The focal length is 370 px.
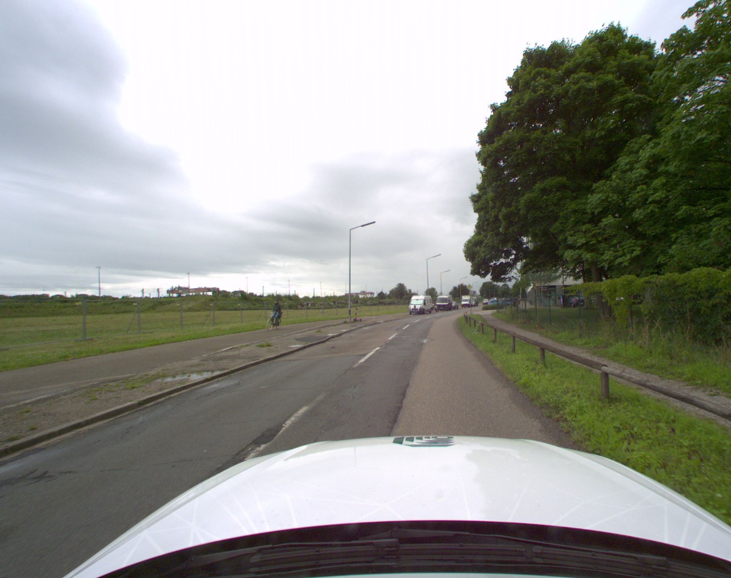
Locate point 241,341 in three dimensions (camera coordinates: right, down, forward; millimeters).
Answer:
(-5451, 2343, 17682)

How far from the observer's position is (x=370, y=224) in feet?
110

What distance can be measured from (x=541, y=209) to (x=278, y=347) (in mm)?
12599

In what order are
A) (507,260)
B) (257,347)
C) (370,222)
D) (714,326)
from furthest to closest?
(370,222) > (507,260) > (257,347) > (714,326)

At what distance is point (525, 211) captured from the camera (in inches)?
622

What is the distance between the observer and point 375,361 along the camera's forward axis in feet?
30.9

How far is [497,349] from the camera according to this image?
31.2 feet

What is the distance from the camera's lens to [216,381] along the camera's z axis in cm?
882

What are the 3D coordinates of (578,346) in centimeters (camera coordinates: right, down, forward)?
(598, 158, 957)

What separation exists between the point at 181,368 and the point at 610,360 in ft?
35.7

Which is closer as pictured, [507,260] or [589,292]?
[589,292]

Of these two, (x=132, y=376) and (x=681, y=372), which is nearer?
(x=681, y=372)

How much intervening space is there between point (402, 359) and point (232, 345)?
30.1ft

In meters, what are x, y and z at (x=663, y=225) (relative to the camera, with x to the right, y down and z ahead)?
(9.60, -2.03, 10.68)

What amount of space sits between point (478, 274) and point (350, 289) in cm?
1191

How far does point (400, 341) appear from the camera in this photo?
1427 centimetres

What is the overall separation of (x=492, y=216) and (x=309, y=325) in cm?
1535

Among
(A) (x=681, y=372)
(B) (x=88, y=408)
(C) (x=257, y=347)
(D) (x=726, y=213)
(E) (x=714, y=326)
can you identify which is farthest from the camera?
(C) (x=257, y=347)

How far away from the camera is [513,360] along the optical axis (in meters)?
7.59

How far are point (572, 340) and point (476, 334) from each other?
3.82m

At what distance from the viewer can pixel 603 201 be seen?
478 inches

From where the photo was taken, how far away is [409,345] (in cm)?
1275
